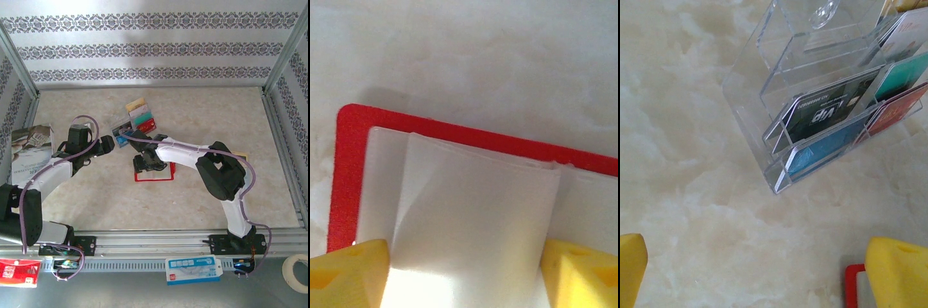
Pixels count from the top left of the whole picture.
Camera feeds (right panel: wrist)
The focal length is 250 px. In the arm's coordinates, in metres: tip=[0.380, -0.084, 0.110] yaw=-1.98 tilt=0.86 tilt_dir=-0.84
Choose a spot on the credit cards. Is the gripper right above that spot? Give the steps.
Credit cards: at (823, 118)
Where the gripper would land: (695, 241)
Error right in the picture ≈ 0.076 m
Error up in the picture ≈ 0.088 m
Picture right, in the arm's axes = (cos(yaw), sin(yaw)) = (cos(-1.98), sin(-1.98)) = (-0.398, -0.917)
Picture up, in the arm's axes = (-sin(yaw), cos(yaw)) = (0.917, -0.398)
Move = error right · picture right + error up · picture up = 0.076 · (-0.398, -0.917) + 0.088 · (0.917, -0.398) = (0.050, -0.105) m
Goal = tip + move = (0.380, -0.084) + (0.050, -0.105) = (0.430, -0.189) m
Length of the move = √(0.050² + (-0.105)²) = 0.116 m
Lined up (within 0.02 m)? 0.116 ≥ 0.02, so no
